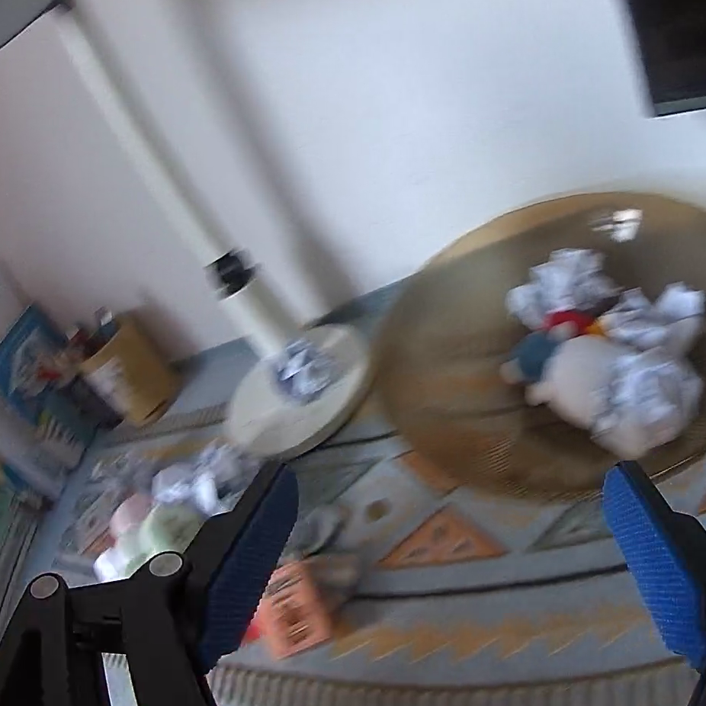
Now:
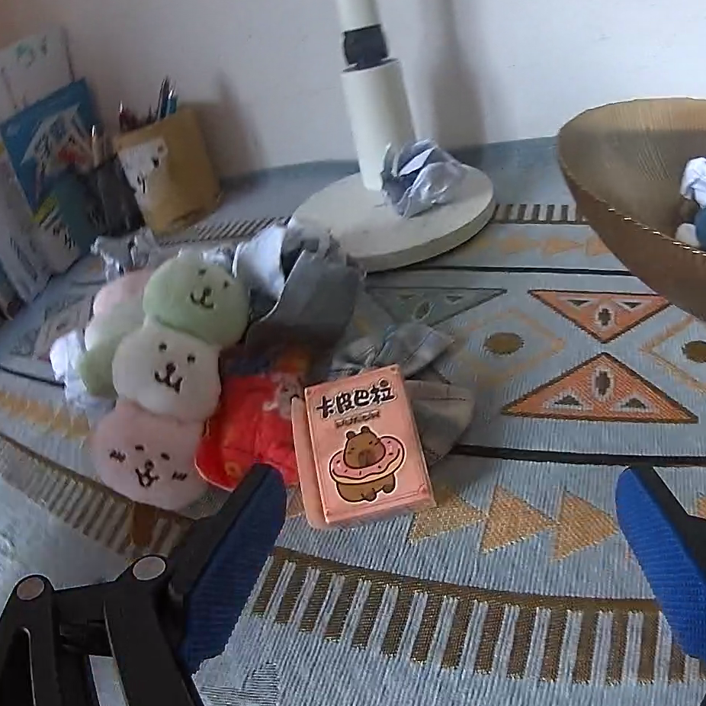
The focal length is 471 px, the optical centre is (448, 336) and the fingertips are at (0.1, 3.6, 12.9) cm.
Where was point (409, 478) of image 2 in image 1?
[321, 625]
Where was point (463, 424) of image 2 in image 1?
[352, 581]
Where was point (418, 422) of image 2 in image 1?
[323, 587]
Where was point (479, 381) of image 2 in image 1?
[362, 544]
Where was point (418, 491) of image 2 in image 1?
[327, 633]
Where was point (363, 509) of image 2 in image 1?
[296, 648]
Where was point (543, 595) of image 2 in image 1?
[407, 683]
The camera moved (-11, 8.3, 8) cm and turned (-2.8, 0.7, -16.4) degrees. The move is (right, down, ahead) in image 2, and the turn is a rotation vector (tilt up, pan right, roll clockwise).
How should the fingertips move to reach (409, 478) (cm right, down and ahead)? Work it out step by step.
Same point in image 1: (321, 625)
Lens distortion: too large to triangulate
Depth by eye ≈ 15.9 cm
Right of the camera ≈ -1.4 cm
Down from the camera ≈ 5.0 cm
Offset = (right, down, depth) − fingertips = (-1.4, 5.0, 15.9) − (0.1, 3.6, 12.9) = (-1.5, 1.4, 3.0) cm
Between the fingers? no
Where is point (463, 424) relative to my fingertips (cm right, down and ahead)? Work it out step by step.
Same point in image 1: (352, 581)
Lens distortion: too large to triangulate
Depth by eye ≈ 19.1 cm
Right of the camera = (x − centre x) × depth ÷ focal length = (463 − 448) × 19.1 ÷ 471 = 0.6 cm
Down from the camera = (y − centre y) × depth ÷ focal length = (424 − 336) × 19.1 ÷ 471 = 3.6 cm
Offset = (right, down, depth) − fingertips = (0.6, 3.6, 19.1) − (0.1, 3.6, 12.9) = (0.5, 0.0, 6.2) cm
Between the fingers? no
